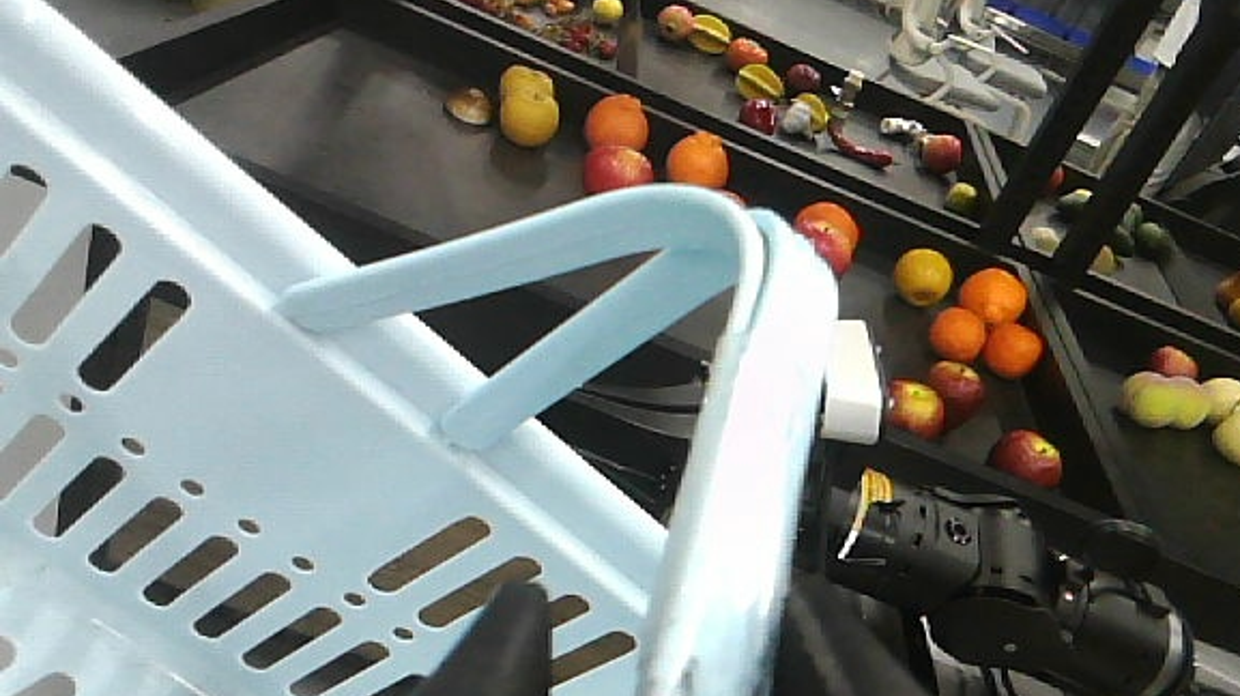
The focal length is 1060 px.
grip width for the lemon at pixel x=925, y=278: 0.08m
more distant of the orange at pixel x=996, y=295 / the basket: the orange
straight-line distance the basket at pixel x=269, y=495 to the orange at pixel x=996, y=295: 1.39m
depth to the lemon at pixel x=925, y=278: 1.50m
